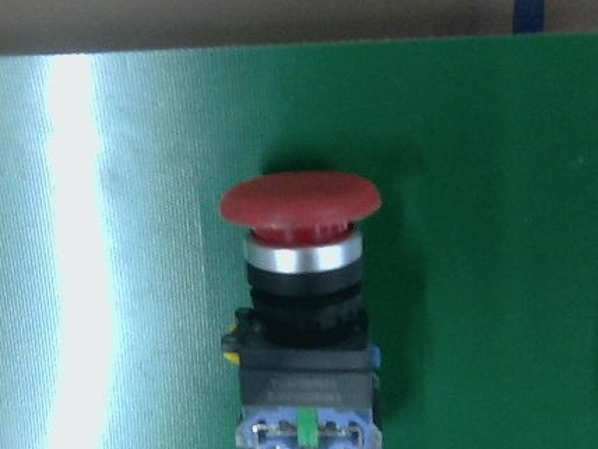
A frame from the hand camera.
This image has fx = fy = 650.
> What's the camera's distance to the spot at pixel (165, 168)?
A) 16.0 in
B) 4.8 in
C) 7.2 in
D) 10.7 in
C
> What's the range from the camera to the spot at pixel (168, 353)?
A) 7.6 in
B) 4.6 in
A
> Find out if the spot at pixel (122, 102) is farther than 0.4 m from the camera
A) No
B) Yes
A
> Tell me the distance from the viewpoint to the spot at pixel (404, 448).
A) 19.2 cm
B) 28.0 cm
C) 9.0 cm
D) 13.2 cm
A
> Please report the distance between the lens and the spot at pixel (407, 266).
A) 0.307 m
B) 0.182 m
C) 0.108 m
B
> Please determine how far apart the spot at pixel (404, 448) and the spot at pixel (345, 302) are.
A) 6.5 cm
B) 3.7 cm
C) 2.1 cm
A
